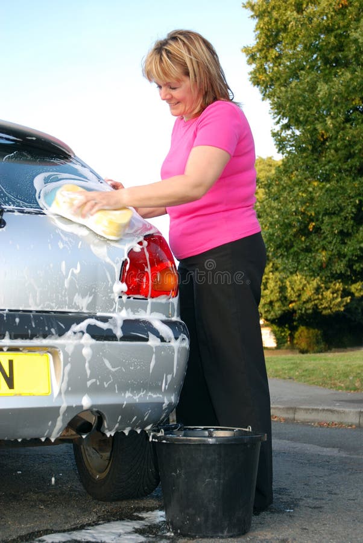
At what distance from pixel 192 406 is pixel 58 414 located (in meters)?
1.02

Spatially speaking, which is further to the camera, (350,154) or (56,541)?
(350,154)

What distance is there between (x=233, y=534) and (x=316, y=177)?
15.0 metres

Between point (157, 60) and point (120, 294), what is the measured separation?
42.6 inches

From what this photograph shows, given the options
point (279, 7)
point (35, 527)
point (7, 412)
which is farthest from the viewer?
point (279, 7)

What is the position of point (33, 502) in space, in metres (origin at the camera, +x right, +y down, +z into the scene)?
(-0.69, 1.08, 3.39)

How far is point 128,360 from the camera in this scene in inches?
107

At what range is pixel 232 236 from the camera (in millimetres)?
3219

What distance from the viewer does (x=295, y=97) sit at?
16.7 m

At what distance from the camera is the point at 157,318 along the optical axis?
2.88 metres

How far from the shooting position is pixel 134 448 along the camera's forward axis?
128 inches

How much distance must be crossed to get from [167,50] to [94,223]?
34.5 inches

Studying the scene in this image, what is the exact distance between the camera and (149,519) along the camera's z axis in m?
3.08

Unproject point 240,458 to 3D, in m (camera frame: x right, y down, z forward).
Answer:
(0.22, 0.71, 2.75)

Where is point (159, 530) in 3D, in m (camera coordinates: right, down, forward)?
(-0.09, 1.03, 2.91)

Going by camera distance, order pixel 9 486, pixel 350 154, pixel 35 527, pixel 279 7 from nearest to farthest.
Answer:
pixel 35 527 → pixel 9 486 → pixel 350 154 → pixel 279 7

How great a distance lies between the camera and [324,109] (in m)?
16.4

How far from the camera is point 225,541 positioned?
2.75 meters

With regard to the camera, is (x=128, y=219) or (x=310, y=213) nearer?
(x=128, y=219)

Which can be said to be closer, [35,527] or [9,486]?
[35,527]

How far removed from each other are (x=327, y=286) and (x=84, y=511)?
106 ft

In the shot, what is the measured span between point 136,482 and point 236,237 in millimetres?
1206

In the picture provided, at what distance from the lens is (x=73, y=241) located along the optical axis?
9.09 feet
